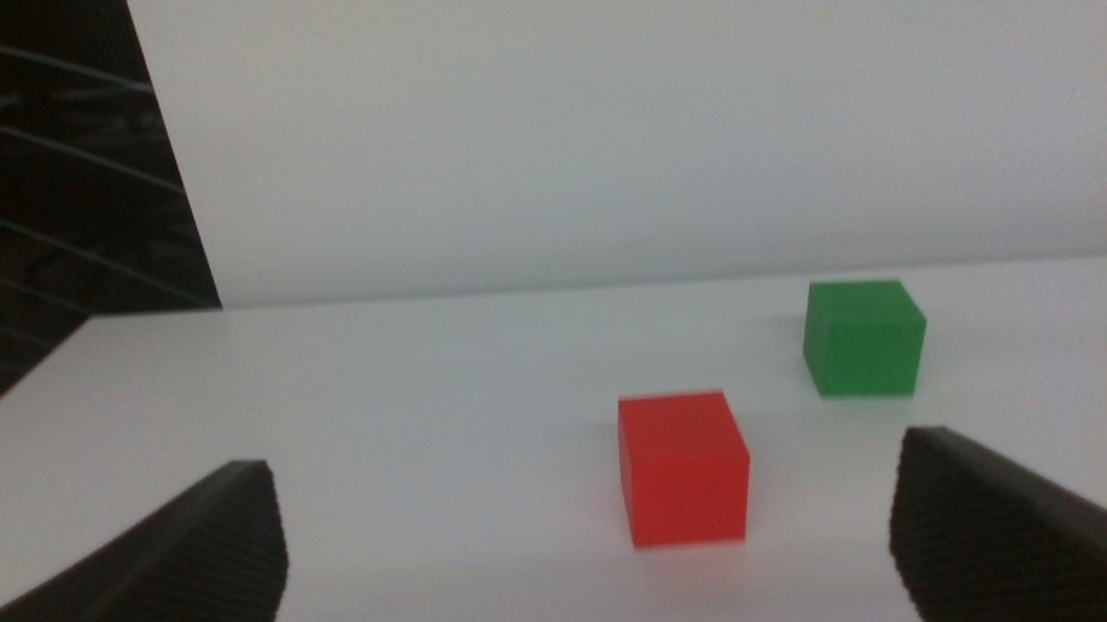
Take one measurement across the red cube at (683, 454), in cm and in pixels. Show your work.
Actual span ≈ 6.7 cm
Opposite edges: (679, 395), (691, 545)
Span in pixels = √((691 - 679)² + (545 - 395)²) = 150 px
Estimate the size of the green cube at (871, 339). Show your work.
Actual span ≈ 6.4 cm
Opposite edges: (805, 339), (922, 339)
Span in pixels = 922 - 805 = 117 px
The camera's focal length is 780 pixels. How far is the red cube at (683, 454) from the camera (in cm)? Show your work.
Depth = focal length × actual span / span in pixels = 780 × 6.7 / 150 = 34.8 cm
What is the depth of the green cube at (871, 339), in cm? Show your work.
Depth = focal length × actual span / span in pixels = 780 × 6.4 / 117 = 42.7 cm
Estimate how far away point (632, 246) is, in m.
0.625
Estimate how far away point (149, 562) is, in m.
0.088
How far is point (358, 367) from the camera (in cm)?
50.7
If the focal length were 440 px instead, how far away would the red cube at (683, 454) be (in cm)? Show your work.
Depth = focal length × actual span / span in pixels = 440 × 6.7 / 150 = 19.7 cm
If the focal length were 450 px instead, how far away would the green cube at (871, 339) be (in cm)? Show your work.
Depth = focal length × actual span / span in pixels = 450 × 6.4 / 117 = 24.6 cm
